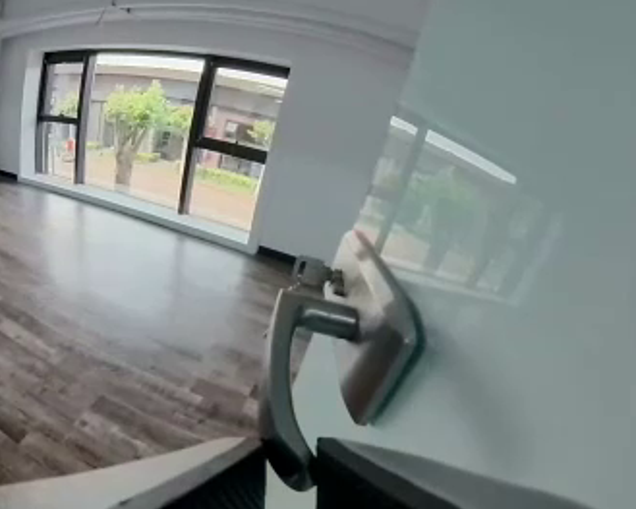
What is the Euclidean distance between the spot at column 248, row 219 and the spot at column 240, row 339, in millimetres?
1496 mm

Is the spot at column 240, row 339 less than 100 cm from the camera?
nope

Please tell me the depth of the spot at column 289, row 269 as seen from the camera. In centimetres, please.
251.7 cm

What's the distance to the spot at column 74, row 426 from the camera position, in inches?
30.3 in

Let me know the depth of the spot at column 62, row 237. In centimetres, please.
187.0 cm

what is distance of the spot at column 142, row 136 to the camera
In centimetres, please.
268.3 cm

